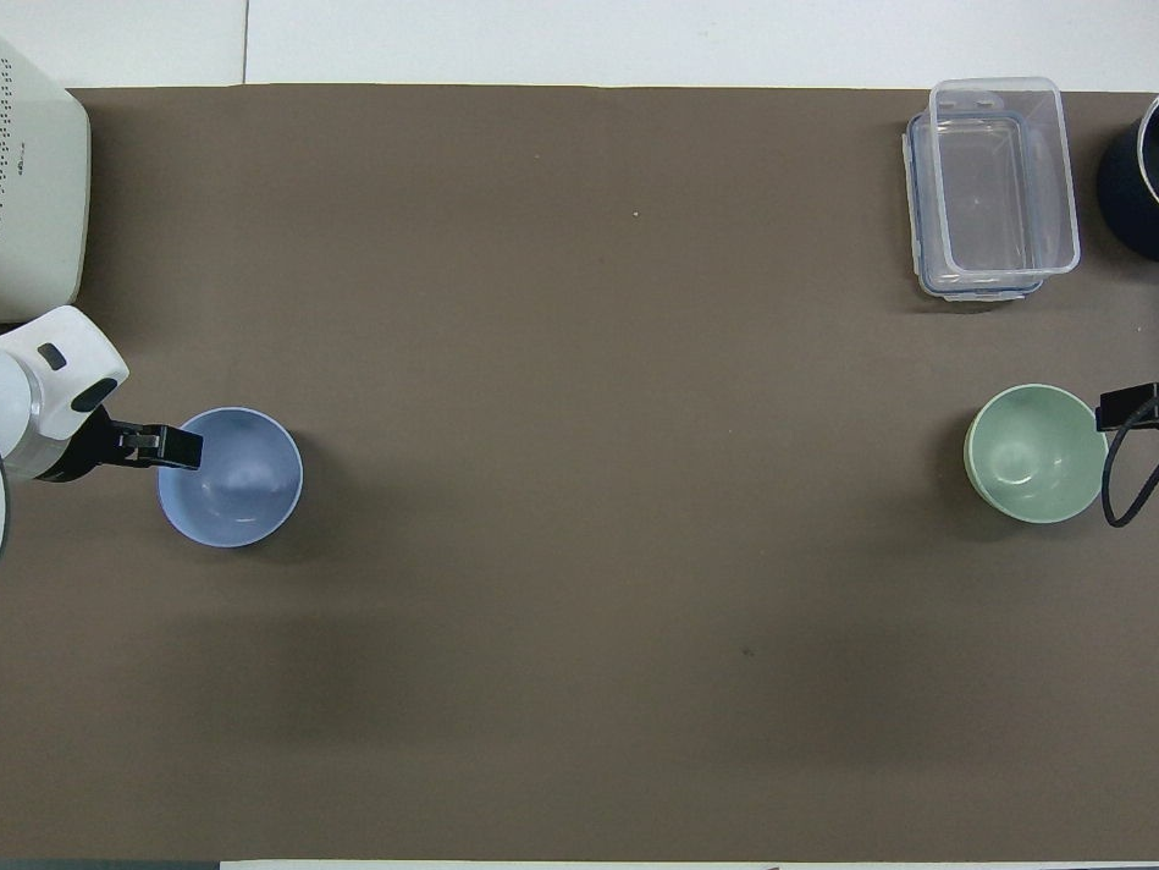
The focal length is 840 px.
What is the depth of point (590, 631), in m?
0.839
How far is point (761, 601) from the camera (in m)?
0.840
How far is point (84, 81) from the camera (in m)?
0.910
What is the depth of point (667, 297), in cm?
87.9
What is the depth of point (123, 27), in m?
0.917
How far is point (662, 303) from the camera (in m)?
0.877
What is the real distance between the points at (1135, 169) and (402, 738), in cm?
90.8
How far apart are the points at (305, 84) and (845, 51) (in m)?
0.584
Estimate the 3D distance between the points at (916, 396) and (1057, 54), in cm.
41.2
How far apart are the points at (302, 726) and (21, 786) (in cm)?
27.4
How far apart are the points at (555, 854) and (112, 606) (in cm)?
50.4
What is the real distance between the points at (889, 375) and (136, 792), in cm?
85.9
